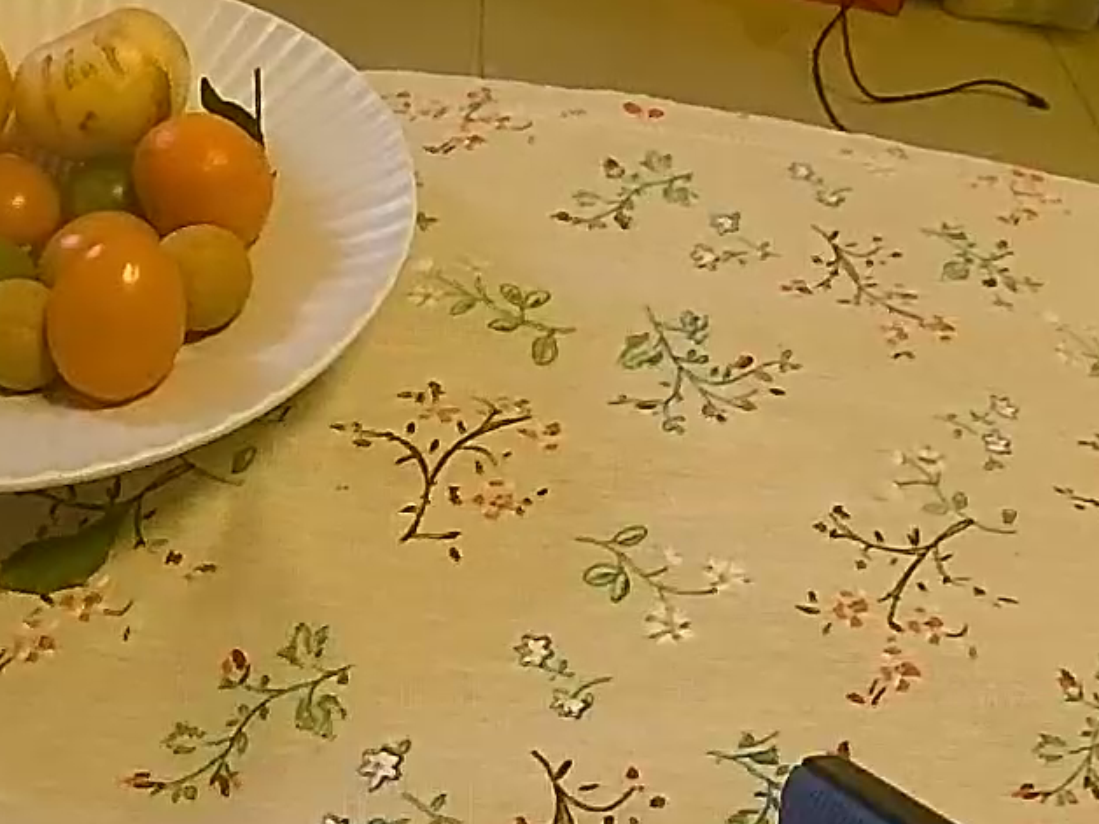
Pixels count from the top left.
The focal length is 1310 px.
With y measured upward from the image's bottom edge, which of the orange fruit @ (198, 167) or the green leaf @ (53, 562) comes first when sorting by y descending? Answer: the orange fruit
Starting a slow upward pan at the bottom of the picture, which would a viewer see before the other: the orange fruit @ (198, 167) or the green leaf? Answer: the green leaf
